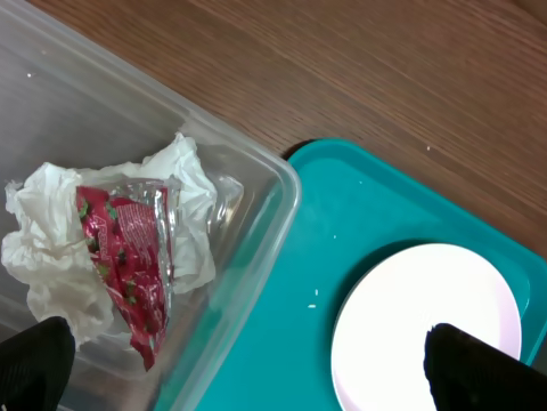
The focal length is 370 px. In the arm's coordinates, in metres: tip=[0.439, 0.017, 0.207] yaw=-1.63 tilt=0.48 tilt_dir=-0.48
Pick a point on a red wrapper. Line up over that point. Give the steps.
Red wrapper: pixel (127, 215)
Where the gripper would land: (199, 247)
Error right in the image ~ -0.048 m
Error up in the image ~ 0.024 m
Image right, in the arm's axes = (cos(yaw), sin(yaw)) = (cos(-1.63), sin(-1.63)) = (-0.059, -0.998)
Image up, in the arm's axes = (-sin(yaw), cos(yaw)) = (0.998, -0.059)
Move = error right * image right + error up * image up = -0.048 * (-0.059, -0.998) + 0.024 * (0.998, -0.059) = (0.027, 0.046) m
New position = tip + move = (0.439, 0.017) + (0.027, 0.046) = (0.466, 0.063) m
Distance to move = sqrt(0.027**2 + 0.046**2) = 0.053 m
Already lined up (within 0.02 m)? 0.053 >= 0.02, so no
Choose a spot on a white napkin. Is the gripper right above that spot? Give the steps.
White napkin: pixel (46, 256)
Where the gripper would land: (199, 247)
Error right in the image ~ -0.102 m
Error up in the image ~ -0.004 m
Image right, in the arm's axes = (cos(yaw), sin(yaw)) = (cos(-1.63), sin(-1.63)) = (-0.059, -0.998)
Image up, in the arm's axes = (-sin(yaw), cos(yaw)) = (0.998, -0.059)
Move = error right * image right + error up * image up = -0.102 * (-0.059, -0.998) + (-0.004) * (0.998, -0.059) = (0.002, 0.102) m
New position = tip + move = (0.439, 0.017) + (0.002, 0.102) = (0.441, 0.119) m
Distance to move = sqrt(0.002**2 + 0.102**2) = 0.102 m
Lined up (within 0.02 m)? 0.102 >= 0.02, so no
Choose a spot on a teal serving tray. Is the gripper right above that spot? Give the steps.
Teal serving tray: pixel (369, 212)
Where the gripper would land: (199, 247)
Error right in the image ~ 0.153 m
Error up in the image ~ 0.024 m
Image right, in the arm's axes = (cos(yaw), sin(yaw)) = (cos(-1.63), sin(-1.63)) = (-0.059, -0.998)
Image up, in the arm's axes = (-sin(yaw), cos(yaw)) = (0.998, -0.059)
Move = error right * image right + error up * image up = 0.153 * (-0.059, -0.998) + 0.024 * (0.998, -0.059) = (0.015, -0.154) m
New position = tip + move = (0.439, 0.017) + (0.015, -0.154) = (0.454, -0.137) m
Distance to move = sqrt(0.015**2 + (-0.154)**2) = 0.155 m
Lined up (within 0.02 m)? 0.155 >= 0.02, so no
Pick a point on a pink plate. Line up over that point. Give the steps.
Pink plate: pixel (435, 284)
Where the gripper would land: (199, 247)
Error right in the image ~ 0.218 m
Error up in the image ~ -0.041 m
Image right, in the arm's axes = (cos(yaw), sin(yaw)) = (cos(-1.63), sin(-1.63)) = (-0.059, -0.998)
Image up, in the arm's axes = (-sin(yaw), cos(yaw)) = (0.998, -0.059)
Move = error right * image right + error up * image up = 0.218 * (-0.059, -0.998) + (-0.041) * (0.998, -0.059) = (-0.054, -0.215) m
New position = tip + move = (0.439, 0.017) + (-0.054, -0.215) = (0.385, -0.198) m
Distance to move = sqrt((-0.054)**2 + (-0.215)**2) = 0.222 m
Already lined up (within 0.02 m)? 0.222 >= 0.02, so no
